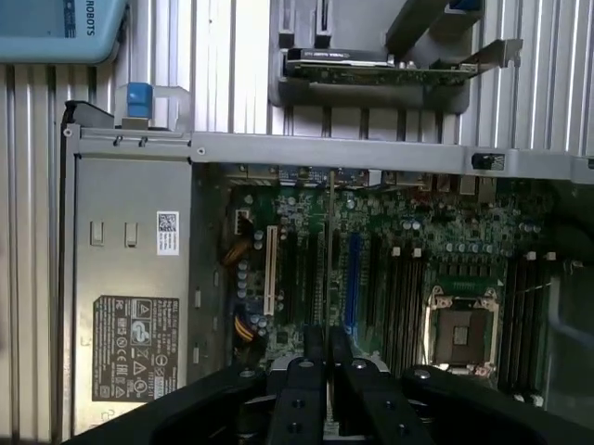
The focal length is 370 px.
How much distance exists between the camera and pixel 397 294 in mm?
367

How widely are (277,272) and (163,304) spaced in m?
0.160

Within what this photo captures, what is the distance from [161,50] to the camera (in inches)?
14.41

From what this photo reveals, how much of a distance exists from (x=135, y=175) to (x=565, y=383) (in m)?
0.422

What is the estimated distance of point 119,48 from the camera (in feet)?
1.195

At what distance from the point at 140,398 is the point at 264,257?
172 millimetres

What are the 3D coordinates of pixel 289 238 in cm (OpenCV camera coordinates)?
(-0.7, 1.2, 36.1)

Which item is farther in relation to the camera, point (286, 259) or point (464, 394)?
point (286, 259)

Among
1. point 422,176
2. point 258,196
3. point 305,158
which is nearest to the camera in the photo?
point 305,158

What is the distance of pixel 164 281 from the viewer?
21.4cm

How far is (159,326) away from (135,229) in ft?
0.193

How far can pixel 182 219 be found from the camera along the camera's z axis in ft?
0.697

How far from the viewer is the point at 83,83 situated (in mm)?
365

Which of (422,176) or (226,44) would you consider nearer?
(422,176)

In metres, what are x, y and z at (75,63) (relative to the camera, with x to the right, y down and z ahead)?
(-0.207, -0.153, 0.338)

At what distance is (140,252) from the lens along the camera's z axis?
21.2 centimetres

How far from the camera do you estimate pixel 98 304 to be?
0.212m
